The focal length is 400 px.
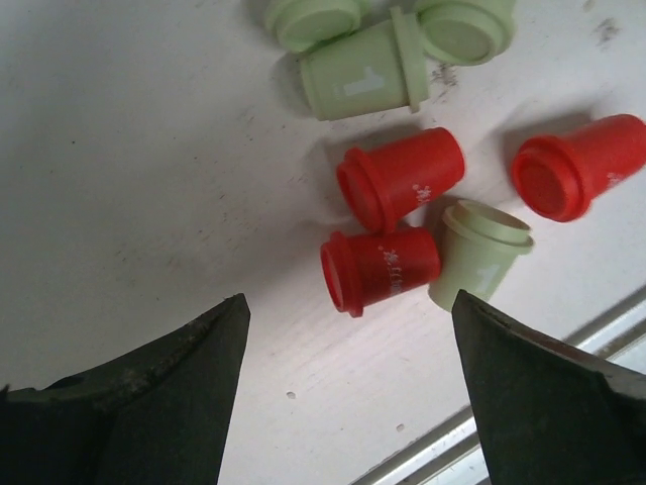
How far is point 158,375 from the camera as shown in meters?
0.08

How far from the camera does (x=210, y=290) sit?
18.8cm

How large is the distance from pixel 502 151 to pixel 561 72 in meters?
0.04

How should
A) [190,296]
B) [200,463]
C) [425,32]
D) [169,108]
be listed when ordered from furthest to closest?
[190,296] > [169,108] > [425,32] > [200,463]

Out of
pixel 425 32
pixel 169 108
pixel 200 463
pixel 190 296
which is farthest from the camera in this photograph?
pixel 190 296

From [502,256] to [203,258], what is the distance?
12.8 cm

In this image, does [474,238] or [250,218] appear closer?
[474,238]

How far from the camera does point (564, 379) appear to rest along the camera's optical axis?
0.07 meters

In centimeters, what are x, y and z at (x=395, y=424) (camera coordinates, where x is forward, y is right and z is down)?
(20.9, 3.8, 9.6)

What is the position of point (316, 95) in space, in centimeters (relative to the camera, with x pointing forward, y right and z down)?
(14.2, -0.3, -5.4)

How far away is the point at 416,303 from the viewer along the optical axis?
7.49 inches

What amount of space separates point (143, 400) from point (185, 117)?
0.13 metres

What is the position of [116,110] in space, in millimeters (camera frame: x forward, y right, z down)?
(165, -88, -56)

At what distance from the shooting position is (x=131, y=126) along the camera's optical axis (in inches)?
6.58

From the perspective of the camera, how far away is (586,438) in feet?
0.21

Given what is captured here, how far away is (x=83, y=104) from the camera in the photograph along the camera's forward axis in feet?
0.54

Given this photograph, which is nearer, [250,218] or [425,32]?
[425,32]

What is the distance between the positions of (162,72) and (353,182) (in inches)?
3.63

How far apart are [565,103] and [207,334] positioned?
0.17m

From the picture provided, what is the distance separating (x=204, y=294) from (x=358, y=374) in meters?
0.09

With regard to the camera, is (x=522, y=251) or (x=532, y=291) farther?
(x=532, y=291)

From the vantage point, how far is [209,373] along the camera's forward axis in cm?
10.2

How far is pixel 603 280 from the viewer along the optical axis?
0.19 metres
